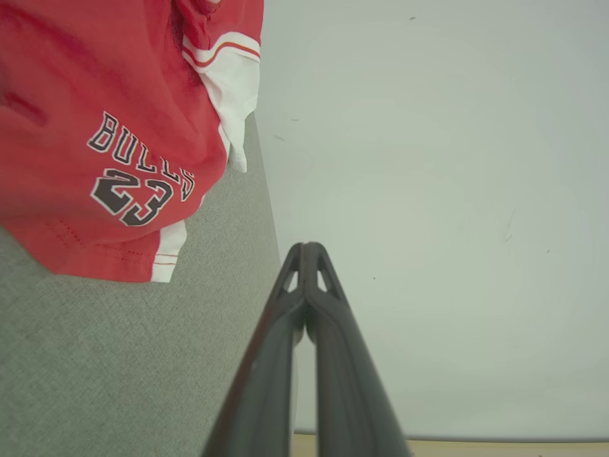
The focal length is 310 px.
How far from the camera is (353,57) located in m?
0.510

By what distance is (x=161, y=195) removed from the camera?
15.4cm

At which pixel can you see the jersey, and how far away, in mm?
(85, 127), 128 mm

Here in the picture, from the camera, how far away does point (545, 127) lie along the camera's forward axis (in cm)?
53.5

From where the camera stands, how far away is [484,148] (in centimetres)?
57.0

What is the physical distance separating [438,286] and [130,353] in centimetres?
69.2

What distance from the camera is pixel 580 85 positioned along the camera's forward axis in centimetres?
49.6

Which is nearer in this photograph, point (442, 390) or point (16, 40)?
point (16, 40)

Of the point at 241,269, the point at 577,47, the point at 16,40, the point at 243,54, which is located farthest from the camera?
the point at 577,47

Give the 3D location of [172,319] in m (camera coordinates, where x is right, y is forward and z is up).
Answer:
(-0.094, 0.215, -0.065)

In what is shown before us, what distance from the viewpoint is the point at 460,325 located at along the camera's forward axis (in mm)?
767

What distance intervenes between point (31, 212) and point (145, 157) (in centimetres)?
6.3

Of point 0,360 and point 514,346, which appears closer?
point 0,360

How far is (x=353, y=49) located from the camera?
50.4 centimetres

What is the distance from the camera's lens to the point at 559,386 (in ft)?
2.799

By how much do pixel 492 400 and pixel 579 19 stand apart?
96.3cm

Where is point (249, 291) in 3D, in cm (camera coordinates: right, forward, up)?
(-6.5, 36.5, -7.5)

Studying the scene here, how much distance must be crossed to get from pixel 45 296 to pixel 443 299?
0.771 metres
